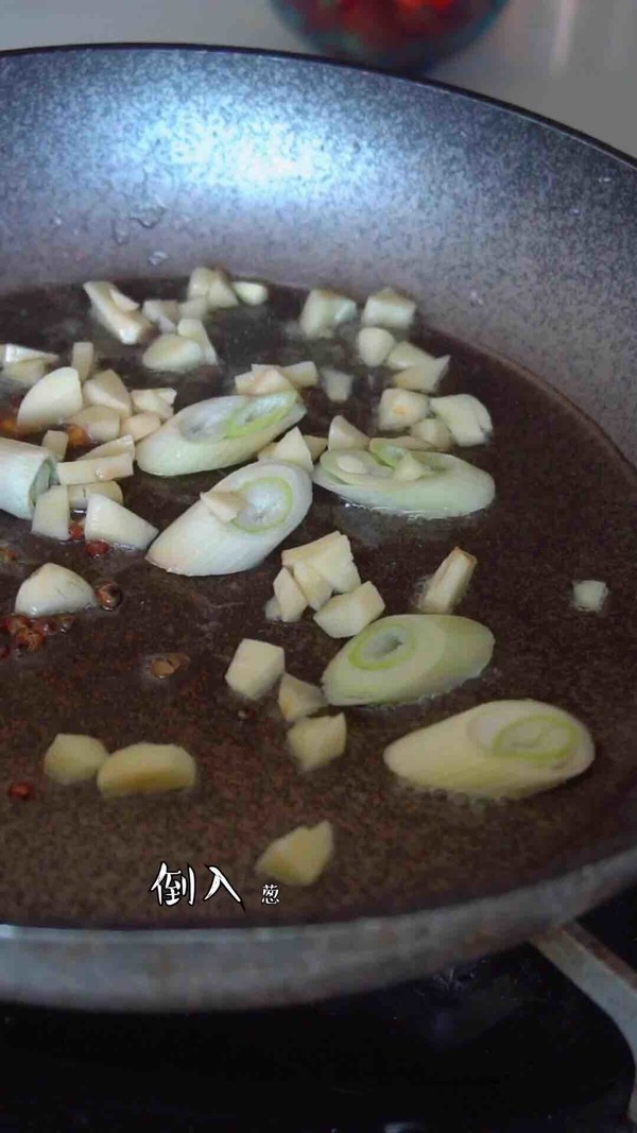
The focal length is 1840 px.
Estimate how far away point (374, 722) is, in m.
0.33
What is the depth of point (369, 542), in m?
0.37
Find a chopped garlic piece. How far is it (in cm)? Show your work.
Position in the image: (147, 770)
Endpoints: (98, 776), (195, 764)
Size in pixels = √((195 − 98)² + (776 − 764)²) = 98 px
Real size ≈ 1.7 cm
Depth = focal length × real size / size in pixels = 1840 × 1.7 / 98 = 31.9 cm
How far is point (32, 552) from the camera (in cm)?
36.3
